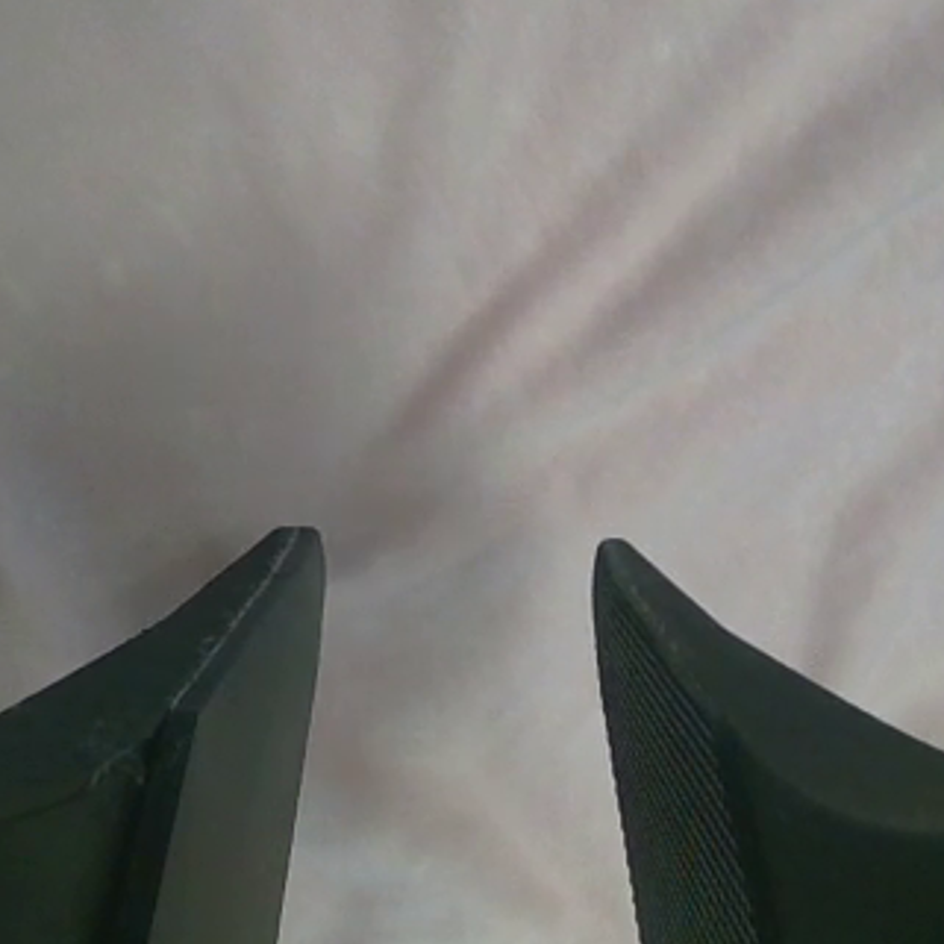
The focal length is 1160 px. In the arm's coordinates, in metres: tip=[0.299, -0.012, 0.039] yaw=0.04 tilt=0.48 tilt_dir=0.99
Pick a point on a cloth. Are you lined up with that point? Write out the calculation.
Cloth: pixel (819, 151)
Going straight down, the gripper lands at: (398, 459)
Error right in the picture ≈ 0.063 m
Error up in the picture ≈ 0.042 m
Picture right, in the arm's axes = (cos(yaw), sin(yaw)) = (cos(0.04), sin(0.04)) = (0.999, 0.040)
Picture up, in the arm's axes = (-sin(yaw), cos(yaw)) = (-0.040, 0.999)
Move = error right × picture right + error up × picture up = 0.063 × (0.999, 0.040) + 0.042 × (-0.040, 0.999) = (0.061, 0.044) m
New position = tip + move = (0.299, -0.012) + (0.061, 0.044) = (0.360, 0.032) m
Distance to move = √(0.061² + 0.044²) = 0.075 m
Lined up (within 0.02 m)? 0.075 ≥ 0.02, so no
